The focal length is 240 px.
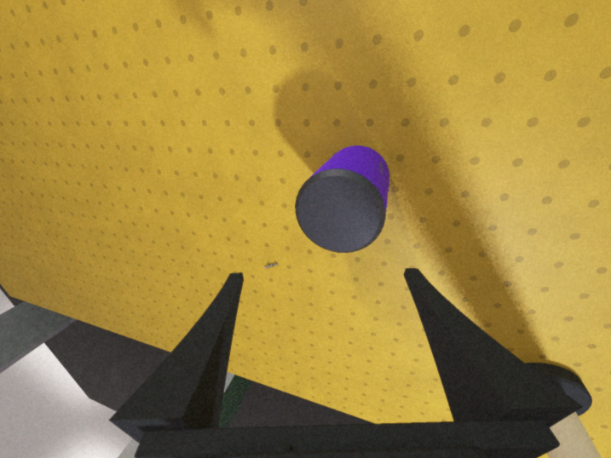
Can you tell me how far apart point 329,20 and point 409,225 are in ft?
0.737

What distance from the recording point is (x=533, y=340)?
12.14 inches

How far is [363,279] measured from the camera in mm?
350

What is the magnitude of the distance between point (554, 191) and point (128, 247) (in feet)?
2.175

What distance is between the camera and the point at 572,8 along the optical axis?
17.9 cm

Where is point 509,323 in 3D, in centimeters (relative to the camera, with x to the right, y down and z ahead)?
(25.8, 12.0, 30.9)

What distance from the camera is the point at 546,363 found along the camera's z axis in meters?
0.317

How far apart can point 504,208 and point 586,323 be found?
6.91 inches

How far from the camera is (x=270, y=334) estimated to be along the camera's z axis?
1.584 feet

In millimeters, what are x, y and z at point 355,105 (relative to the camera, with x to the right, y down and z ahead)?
(52, -127, 252)

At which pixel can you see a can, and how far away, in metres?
[345,200], 0.186 metres

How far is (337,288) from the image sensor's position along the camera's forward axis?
0.372 meters

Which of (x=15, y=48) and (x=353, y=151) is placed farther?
(x=15, y=48)

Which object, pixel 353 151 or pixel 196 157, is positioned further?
pixel 196 157

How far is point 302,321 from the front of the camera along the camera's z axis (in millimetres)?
433

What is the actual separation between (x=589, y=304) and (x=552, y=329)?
48mm

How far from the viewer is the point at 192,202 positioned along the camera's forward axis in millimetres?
387

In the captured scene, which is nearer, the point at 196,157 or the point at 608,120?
the point at 608,120
